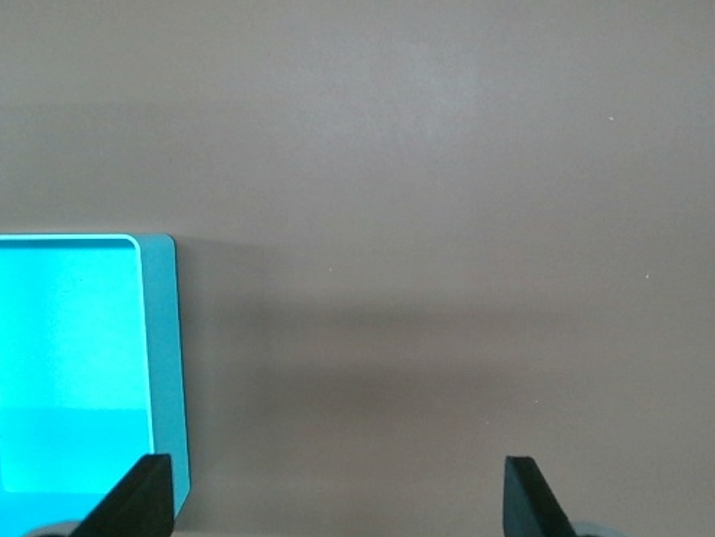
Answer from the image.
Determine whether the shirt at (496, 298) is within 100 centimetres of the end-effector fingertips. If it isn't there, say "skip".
skip
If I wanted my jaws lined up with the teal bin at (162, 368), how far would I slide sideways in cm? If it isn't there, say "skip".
About 20.4 centimetres left, I think.
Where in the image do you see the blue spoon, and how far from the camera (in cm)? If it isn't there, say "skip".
skip
